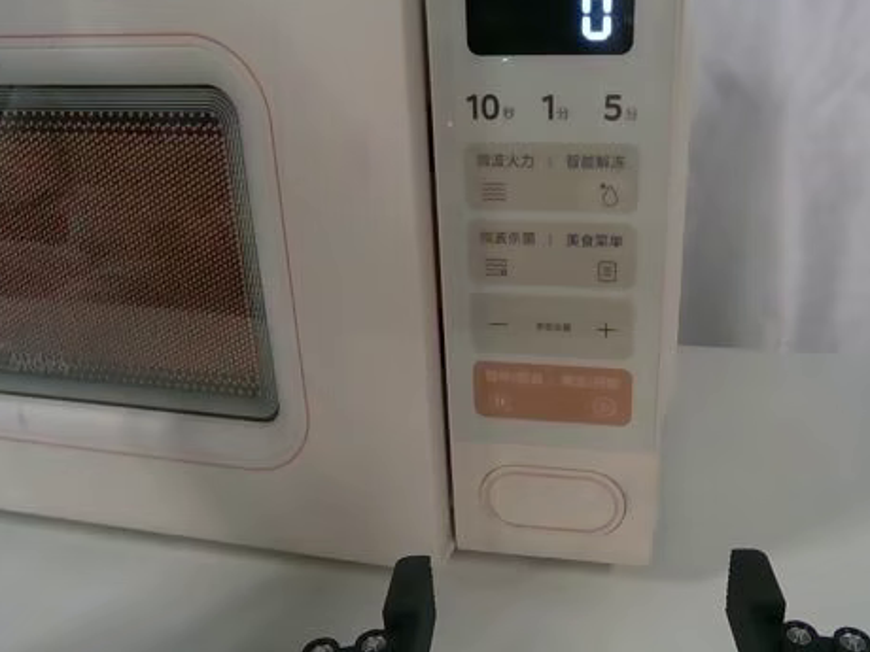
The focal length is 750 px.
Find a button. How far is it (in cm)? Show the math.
Pixel: (551, 499)
Edge pixels: (480, 492), (627, 506)
Apparent size = √((627 − 480)² + (506 − 492)²) = 148 px
Physical size ≈ 5.8 cm
Distance from the camera = focal length × physical size / apparent size = 750 × 5.8 / 148 = 29.4 cm
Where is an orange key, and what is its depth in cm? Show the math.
Pixel: (551, 394)
Edge pixels: (474, 387), (632, 398)
Apparent size = √((632 − 474)² + (398 − 387)²) = 158 px
Physical size ≈ 5.9 cm
Distance from the camera = focal length × physical size / apparent size = 750 × 5.9 / 158 = 28.0 cm
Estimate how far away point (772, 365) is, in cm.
51.4
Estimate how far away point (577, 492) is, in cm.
28.8
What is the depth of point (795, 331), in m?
0.620
